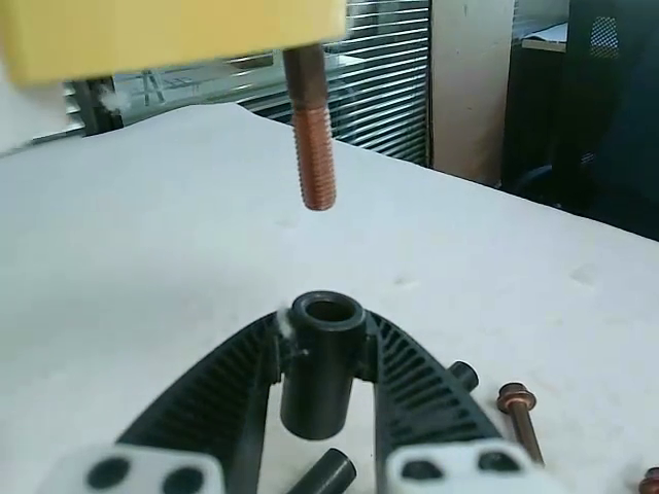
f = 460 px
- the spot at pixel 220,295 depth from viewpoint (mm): 404
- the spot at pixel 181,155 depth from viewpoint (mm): 677
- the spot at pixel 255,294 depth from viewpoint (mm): 403
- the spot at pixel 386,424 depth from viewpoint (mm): 88
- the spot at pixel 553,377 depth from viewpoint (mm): 308
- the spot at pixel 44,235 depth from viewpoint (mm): 489
